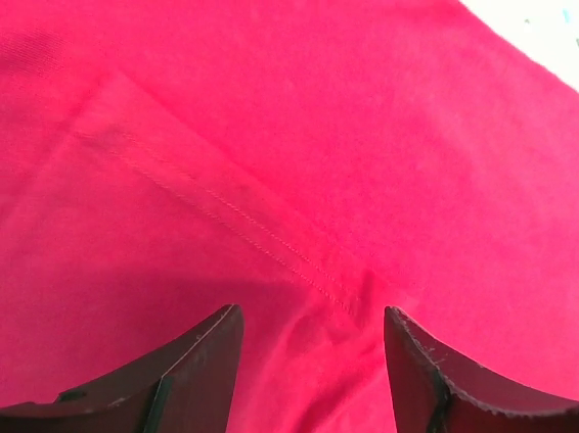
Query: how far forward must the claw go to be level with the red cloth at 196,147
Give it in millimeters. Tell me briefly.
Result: Estimated 49 millimeters.
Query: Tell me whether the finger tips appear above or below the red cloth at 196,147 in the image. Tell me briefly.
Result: In the image, the finger tips are below the red cloth at 196,147.
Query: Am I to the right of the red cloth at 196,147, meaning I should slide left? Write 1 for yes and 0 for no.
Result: 1
